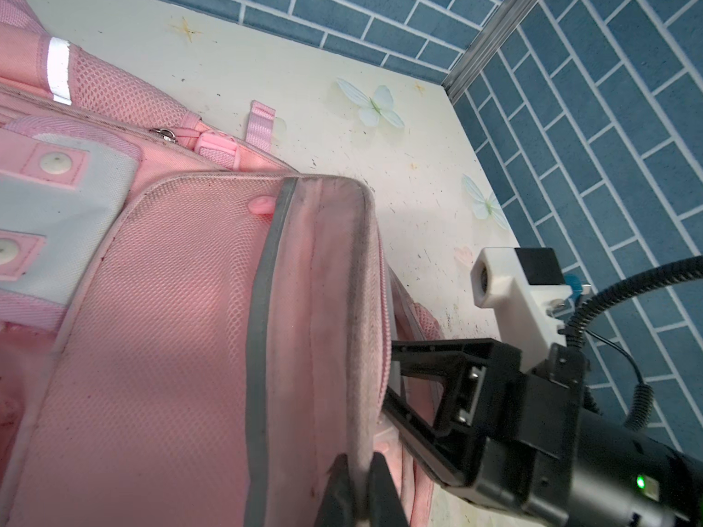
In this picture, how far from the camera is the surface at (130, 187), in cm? 20.0 centimeters.
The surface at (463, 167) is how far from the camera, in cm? 54.2 centimeters.
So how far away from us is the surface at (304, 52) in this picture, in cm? 44.4 centimeters.
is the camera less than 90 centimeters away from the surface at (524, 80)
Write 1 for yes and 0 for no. 1
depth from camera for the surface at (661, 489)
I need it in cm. 12.0 centimeters.
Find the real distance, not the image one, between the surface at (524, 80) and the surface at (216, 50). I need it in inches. 19.5 inches.
